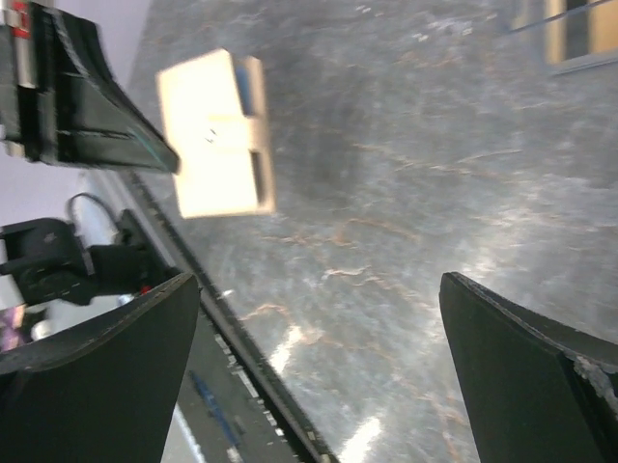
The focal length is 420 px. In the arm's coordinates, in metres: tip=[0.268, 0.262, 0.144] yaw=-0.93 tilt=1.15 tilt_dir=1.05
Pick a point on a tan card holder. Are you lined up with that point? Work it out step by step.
Tan card holder: pixel (211, 87)
Where the gripper would land if it went straight down: (470, 278)
Offset right in the picture ≈ -0.128 m
Offset up in the picture ≈ 0.126 m
Picture right, in the arm's axes = (cos(yaw), sin(yaw)) = (cos(-0.93), sin(-0.93)) = (0.598, -0.802)
Picture up, in the arm's axes = (-sin(yaw), cos(yaw)) = (0.802, 0.598)
Move = offset right × picture right + offset up × picture up = -0.128 × (0.598, -0.802) + 0.126 × (0.802, 0.598) = (0.025, 0.178) m
New position = tip + move = (0.268, 0.262) + (0.025, 0.178) = (0.293, 0.440) m
Distance to move = √(0.025² + 0.178²) = 0.180 m
Lined up (within 0.02 m)? 0.180 ≥ 0.02, so no
